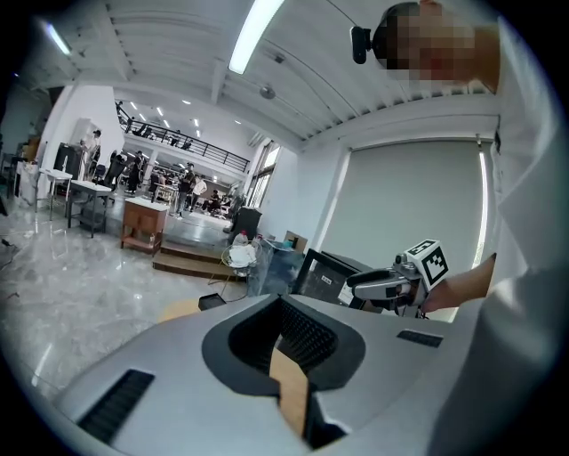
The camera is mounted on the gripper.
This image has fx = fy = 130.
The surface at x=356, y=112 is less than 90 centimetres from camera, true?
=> No.
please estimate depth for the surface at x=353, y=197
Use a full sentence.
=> The camera is separated from the surface at x=353, y=197 by 1.68 metres.
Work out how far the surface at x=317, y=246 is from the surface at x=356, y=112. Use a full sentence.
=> distance from the surface at x=317, y=246 to the surface at x=356, y=112 is roughly 2.03 metres
